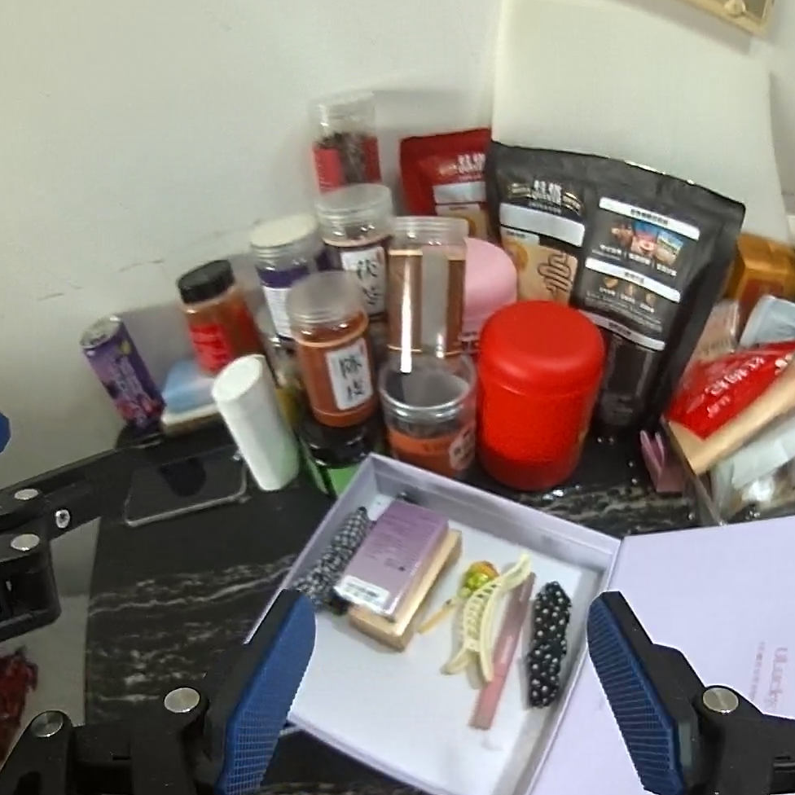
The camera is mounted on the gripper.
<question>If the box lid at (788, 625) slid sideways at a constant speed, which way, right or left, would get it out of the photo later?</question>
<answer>left</answer>
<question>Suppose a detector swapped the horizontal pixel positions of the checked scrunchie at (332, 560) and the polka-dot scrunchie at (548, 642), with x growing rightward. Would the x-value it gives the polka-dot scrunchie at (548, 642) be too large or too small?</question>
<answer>too small</answer>
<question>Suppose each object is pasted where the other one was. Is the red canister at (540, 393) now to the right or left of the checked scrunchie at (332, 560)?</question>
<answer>left</answer>
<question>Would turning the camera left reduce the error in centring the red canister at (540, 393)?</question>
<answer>no</answer>
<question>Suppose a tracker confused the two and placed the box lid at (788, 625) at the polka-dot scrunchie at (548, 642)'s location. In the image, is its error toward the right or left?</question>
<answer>left</answer>
